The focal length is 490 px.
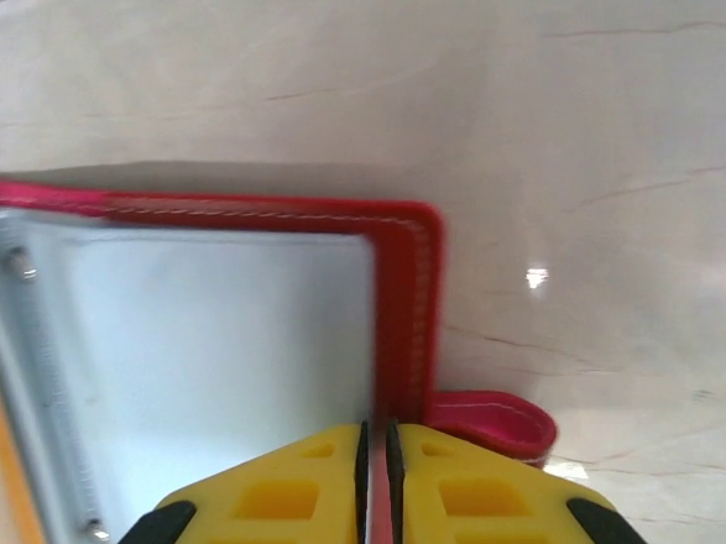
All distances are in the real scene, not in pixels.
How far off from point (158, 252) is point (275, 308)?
23mm

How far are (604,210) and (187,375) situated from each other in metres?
0.083

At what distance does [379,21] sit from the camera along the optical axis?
0.248 ft

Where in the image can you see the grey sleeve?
[215,364]

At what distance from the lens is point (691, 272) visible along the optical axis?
0.089m

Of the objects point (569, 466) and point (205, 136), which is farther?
point (569, 466)

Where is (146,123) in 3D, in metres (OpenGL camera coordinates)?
(-0.038, 0.026, -0.084)

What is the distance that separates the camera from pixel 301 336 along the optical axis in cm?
9.0

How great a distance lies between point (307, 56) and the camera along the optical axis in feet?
0.257

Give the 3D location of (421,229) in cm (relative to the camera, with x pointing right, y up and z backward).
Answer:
(1.0, 0.8, -8.7)

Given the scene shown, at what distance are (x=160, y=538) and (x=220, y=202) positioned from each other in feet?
0.171

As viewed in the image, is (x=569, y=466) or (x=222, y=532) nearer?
(x=222, y=532)

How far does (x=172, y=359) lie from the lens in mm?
93

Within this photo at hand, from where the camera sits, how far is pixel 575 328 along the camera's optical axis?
0.095 m

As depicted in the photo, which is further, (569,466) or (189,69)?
(569,466)

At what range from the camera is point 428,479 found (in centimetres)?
6.9

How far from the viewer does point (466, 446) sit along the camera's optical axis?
78mm
